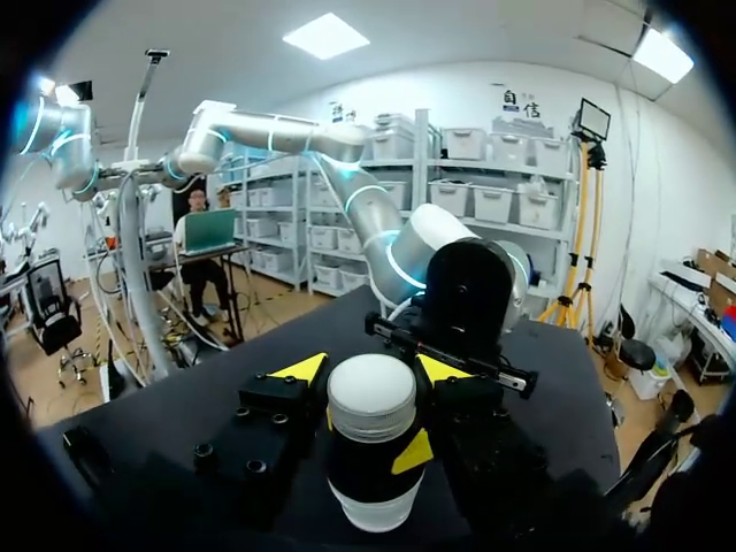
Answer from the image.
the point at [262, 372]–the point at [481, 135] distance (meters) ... 1.74
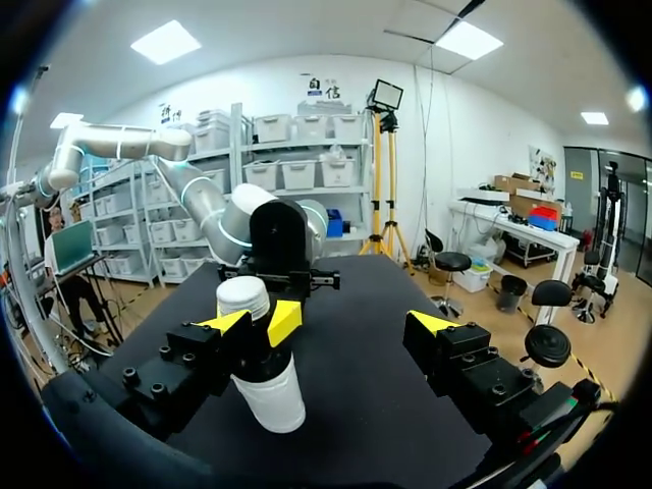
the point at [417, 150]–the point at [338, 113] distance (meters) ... 0.98
